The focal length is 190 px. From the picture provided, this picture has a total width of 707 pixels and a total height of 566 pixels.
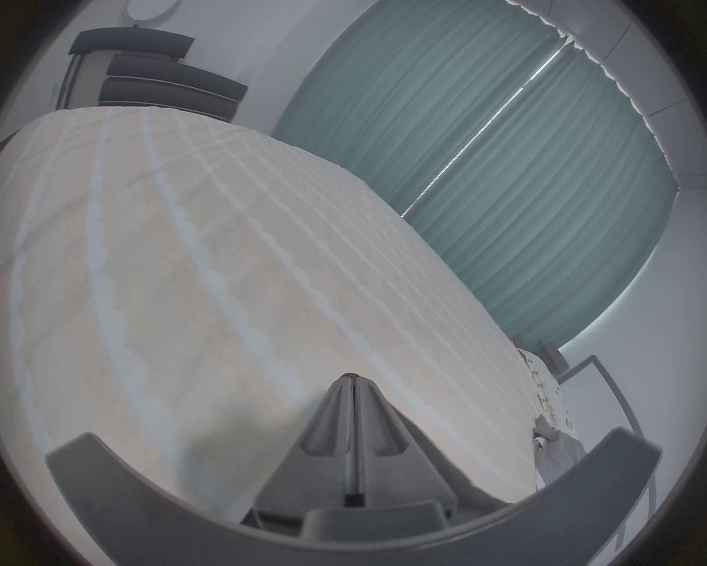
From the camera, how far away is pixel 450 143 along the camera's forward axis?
1081mm

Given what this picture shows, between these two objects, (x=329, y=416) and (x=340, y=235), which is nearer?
(x=329, y=416)

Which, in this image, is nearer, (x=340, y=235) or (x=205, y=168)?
(x=205, y=168)

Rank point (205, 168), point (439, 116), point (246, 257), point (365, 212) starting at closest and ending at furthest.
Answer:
point (246, 257)
point (205, 168)
point (365, 212)
point (439, 116)

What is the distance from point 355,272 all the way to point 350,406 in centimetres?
21.9

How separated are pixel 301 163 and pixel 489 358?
82.9 cm

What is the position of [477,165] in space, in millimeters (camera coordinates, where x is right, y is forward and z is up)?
(869, 1053, 826)

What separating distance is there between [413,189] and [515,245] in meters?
0.857

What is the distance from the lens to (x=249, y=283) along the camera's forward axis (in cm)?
14.9

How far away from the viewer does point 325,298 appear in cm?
19.8

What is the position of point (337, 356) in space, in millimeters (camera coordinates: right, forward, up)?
(-13, 159, -63)

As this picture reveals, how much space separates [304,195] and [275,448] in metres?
0.387

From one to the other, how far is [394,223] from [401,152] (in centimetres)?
88.5

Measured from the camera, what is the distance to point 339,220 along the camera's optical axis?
1.273ft

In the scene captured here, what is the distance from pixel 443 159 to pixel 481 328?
1.199m

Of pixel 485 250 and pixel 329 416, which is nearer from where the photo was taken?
pixel 329 416

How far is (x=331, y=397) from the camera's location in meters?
0.076

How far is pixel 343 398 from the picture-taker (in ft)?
0.244

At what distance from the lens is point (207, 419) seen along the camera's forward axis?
0.236 ft

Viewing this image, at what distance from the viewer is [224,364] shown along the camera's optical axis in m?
0.098

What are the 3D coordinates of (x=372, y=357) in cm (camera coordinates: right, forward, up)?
(1.9, 18.4, -7.4)

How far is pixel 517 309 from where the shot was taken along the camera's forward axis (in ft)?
3.901

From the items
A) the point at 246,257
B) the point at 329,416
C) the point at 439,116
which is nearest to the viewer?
the point at 329,416
